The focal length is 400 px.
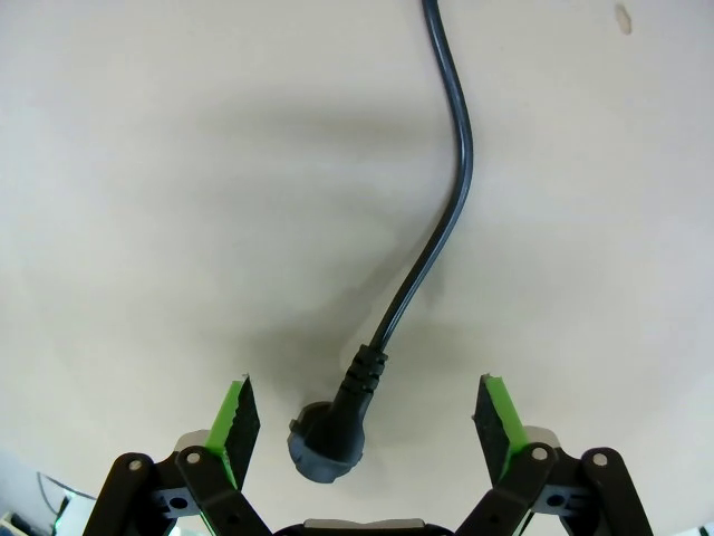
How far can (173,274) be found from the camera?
18.4 centimetres

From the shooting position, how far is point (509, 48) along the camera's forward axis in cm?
14.6

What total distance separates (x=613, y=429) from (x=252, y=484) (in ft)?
0.731

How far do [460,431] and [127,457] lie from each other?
0.166 meters

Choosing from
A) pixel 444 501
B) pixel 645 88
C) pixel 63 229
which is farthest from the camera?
pixel 444 501

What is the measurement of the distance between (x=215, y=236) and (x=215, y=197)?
0.71 inches

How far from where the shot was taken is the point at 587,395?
19.2cm

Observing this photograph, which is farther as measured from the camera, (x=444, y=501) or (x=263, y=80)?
(x=444, y=501)

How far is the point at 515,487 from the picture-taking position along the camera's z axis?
0.254 feet

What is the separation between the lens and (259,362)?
19.5 centimetres

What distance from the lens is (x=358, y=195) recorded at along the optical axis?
169 mm

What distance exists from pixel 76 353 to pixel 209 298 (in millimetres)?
108

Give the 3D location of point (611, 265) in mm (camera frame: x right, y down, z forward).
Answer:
(124, -5, 171)

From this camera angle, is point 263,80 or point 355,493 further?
point 355,493

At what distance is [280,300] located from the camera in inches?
7.28

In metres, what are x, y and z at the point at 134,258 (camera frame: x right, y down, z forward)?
(-0.113, -0.009, 0.183)

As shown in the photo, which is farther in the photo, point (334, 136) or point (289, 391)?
point (289, 391)

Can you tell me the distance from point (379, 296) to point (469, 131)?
0.082m

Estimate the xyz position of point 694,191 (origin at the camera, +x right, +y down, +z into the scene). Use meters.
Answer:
(0.176, -0.044, 0.156)

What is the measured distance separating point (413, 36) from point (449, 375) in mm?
157

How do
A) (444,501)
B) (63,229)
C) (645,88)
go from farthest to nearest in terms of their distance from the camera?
(444,501) > (63,229) > (645,88)

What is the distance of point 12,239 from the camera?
185 millimetres

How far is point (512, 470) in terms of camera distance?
83 millimetres
